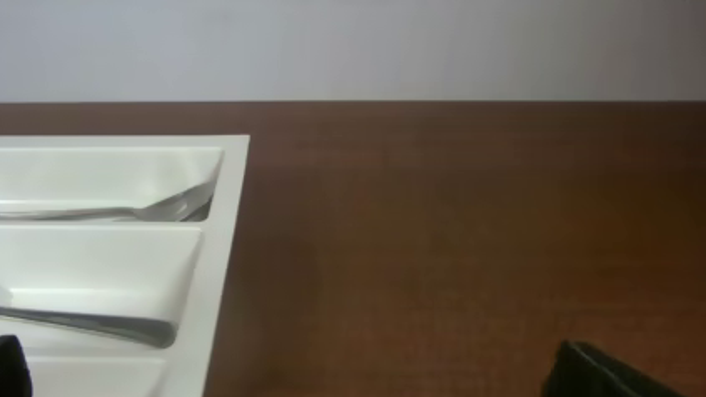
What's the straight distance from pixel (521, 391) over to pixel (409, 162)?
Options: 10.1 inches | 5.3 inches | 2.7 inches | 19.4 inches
10.1 inches
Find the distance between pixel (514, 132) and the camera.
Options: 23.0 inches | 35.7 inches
23.0 inches
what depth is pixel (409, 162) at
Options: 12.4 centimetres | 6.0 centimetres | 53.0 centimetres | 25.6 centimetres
53.0 centimetres
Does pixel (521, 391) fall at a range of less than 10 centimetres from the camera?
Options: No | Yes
No
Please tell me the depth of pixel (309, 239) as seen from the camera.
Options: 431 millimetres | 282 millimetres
431 millimetres
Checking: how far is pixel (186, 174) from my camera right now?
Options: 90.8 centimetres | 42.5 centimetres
42.5 centimetres
